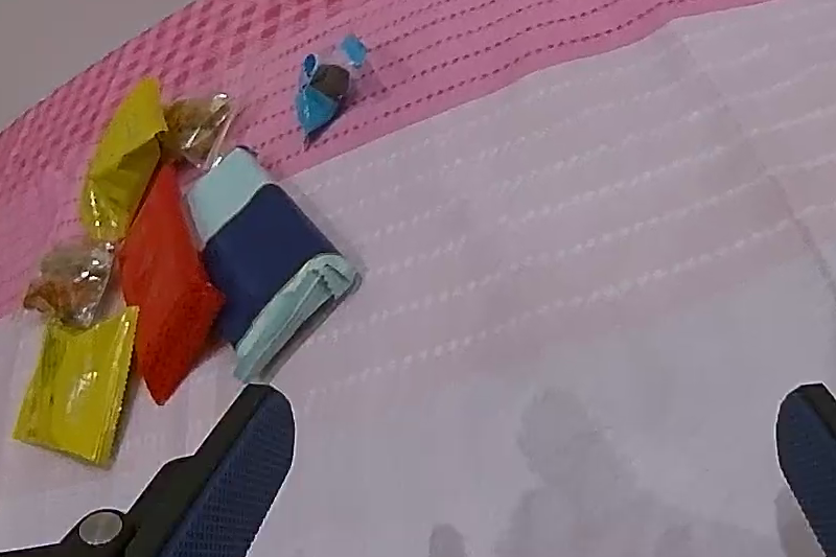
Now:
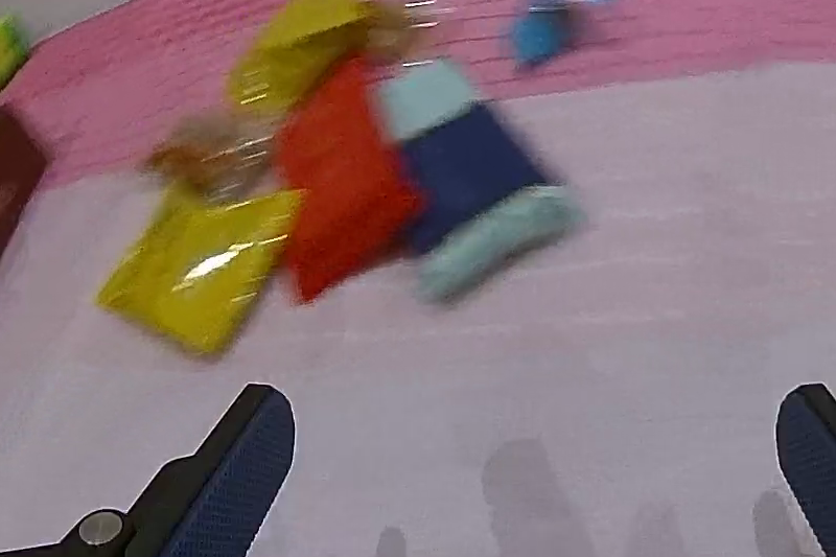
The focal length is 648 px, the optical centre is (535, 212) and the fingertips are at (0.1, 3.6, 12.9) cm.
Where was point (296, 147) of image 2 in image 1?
[129, 265]
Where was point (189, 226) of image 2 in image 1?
[65, 353]
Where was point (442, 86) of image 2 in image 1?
[241, 174]
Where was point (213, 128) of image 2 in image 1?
[71, 256]
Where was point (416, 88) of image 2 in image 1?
[220, 182]
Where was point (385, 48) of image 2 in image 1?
[196, 147]
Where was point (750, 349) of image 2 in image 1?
[519, 369]
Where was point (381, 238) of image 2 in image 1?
[202, 336]
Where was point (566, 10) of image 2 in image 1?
[331, 76]
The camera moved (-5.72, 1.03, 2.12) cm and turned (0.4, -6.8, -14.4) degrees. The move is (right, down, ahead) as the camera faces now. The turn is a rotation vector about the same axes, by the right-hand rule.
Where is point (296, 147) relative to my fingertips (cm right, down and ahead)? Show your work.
In image 1: (129, 265)
Lens distortion: too large to triangulate
Depth by eye ≈ 25.7 cm
Right of the camera ≈ -10.0 cm
Down from the camera ≈ -2.7 cm
From the fingertips = (right, down, depth) - fingertips = (-10.0, -2.7, 25.7) - (0.1, 3.6, 12.9) = (-10.1, -6.3, 12.8) cm
If I closed now, would that point be between the fingertips? no
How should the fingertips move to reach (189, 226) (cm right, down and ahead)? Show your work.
In image 1: (65, 353)
Lens distortion: too large to triangulate
Depth by eye ≈ 23.5 cm
Right of the camera ≈ -14.0 cm
Down from the camera ≈ 0.6 cm
From the fingertips = (right, down, depth) - fingertips = (-14.0, 0.6, 23.5) - (0.1, 3.6, 12.9) = (-14.1, -3.0, 10.6) cm
If I closed now, would that point be between the fingertips? no
